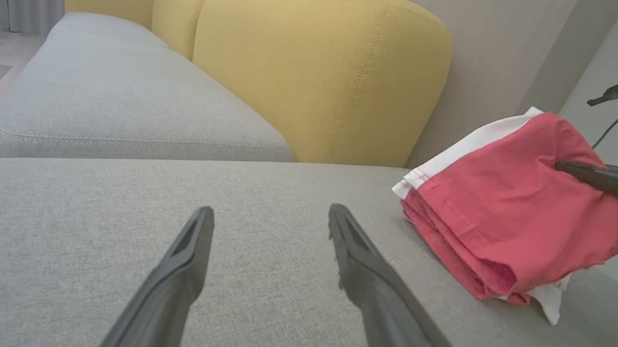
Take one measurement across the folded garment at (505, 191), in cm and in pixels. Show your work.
Physical size ≈ 16.1 cm
Edge pixels: (463, 138), (571, 275)
Apparent size = √((571 − 463)² + (275 − 138)²) = 174 px
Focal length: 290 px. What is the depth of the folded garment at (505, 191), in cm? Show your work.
Depth = focal length × physical size ÷ apparent size = 290 × 16.1 ÷ 174 = 26.8 cm
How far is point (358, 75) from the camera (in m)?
0.586
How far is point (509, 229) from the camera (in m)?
0.260
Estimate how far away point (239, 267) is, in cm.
21.7
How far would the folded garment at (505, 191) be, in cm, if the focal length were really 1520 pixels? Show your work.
Depth = focal length × physical size ÷ apparent size = 1520 × 16.1 ÷ 174 = 140.6 cm
